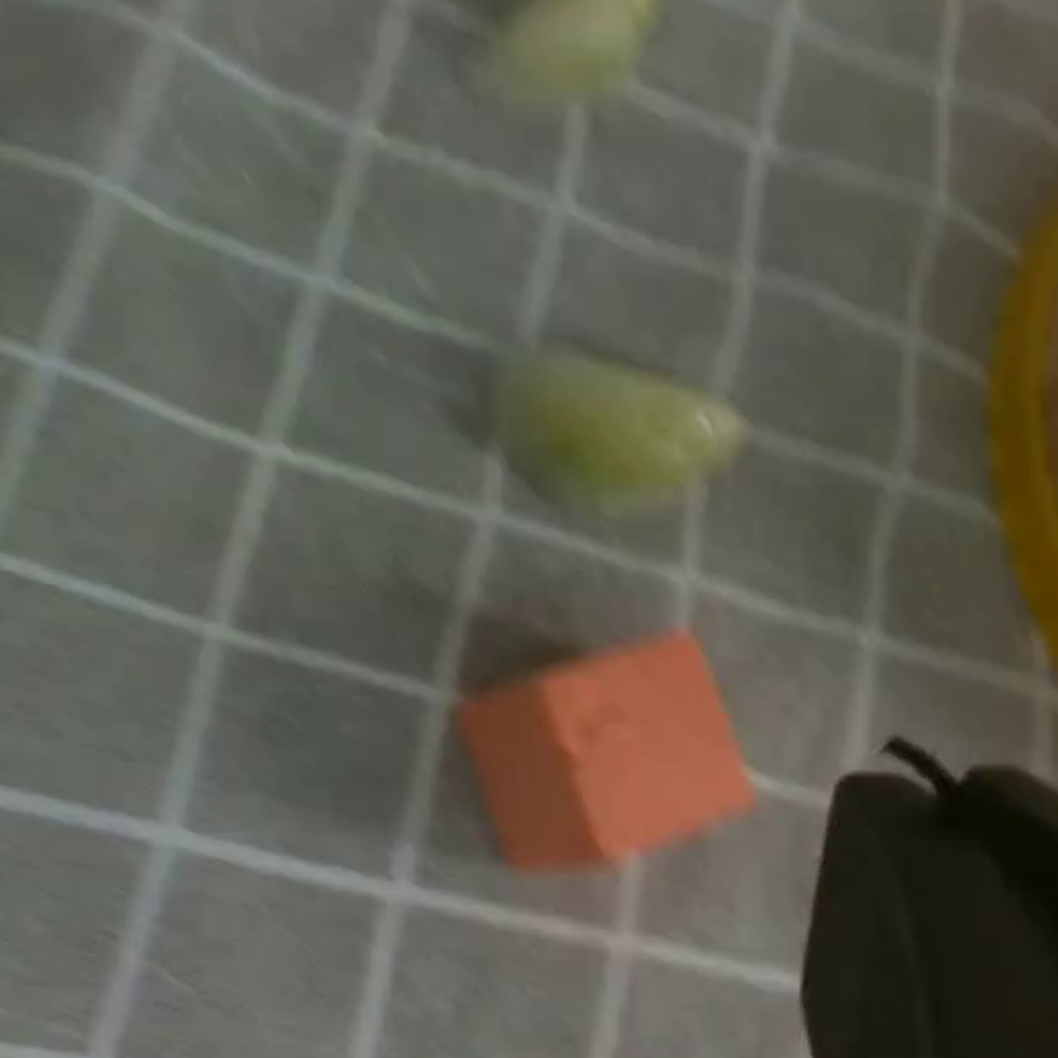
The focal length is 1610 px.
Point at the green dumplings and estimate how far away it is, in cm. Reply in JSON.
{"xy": [615, 428], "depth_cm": 33.2}
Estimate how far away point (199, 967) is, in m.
0.28
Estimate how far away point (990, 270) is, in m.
0.41
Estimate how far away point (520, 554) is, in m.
0.33
